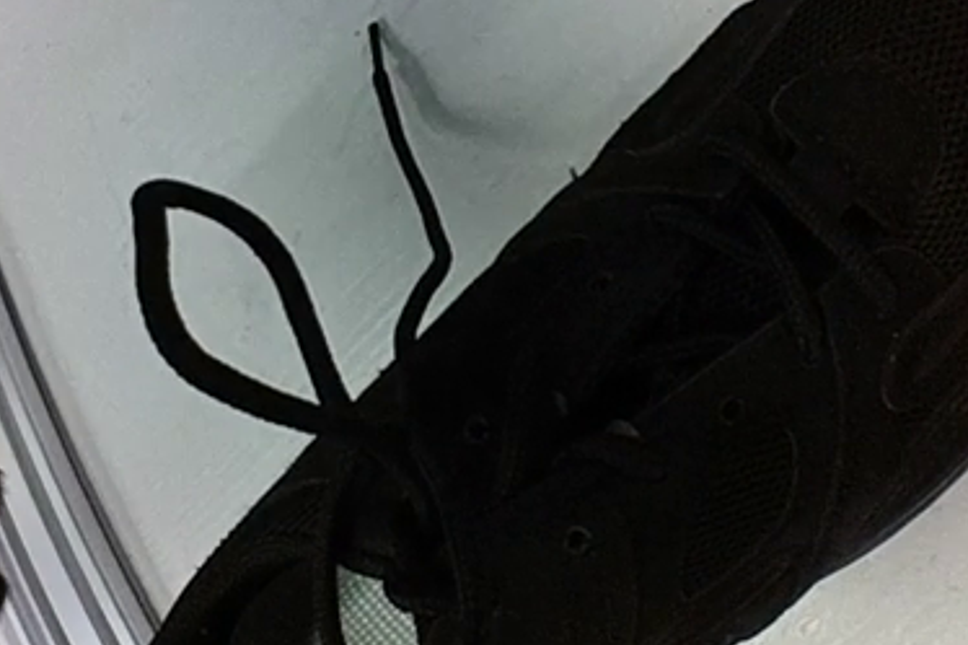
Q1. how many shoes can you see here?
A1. there is one shoe.

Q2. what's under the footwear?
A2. a pale, whitish surface

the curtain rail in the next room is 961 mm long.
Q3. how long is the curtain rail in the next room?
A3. the curtain rail is 961 mm long.

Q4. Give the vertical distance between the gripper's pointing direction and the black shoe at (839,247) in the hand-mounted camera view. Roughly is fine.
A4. Up: 2 centimetres.

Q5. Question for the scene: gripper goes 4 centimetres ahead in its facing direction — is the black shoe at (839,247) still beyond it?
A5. Yep.

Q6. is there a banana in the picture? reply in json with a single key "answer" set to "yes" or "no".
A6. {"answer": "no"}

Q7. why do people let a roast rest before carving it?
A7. resting helps the meat hold on to its juices when it's cut.

